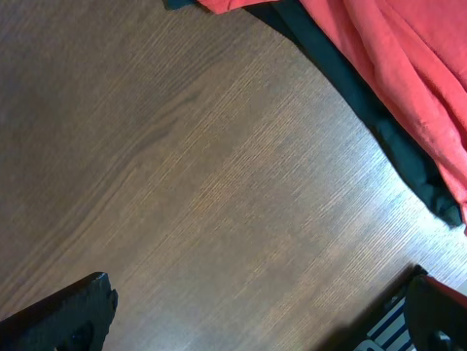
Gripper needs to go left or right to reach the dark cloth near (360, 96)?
Confirmed: right.

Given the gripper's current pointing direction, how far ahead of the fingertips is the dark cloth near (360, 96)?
About 26.3 centimetres, forward only.

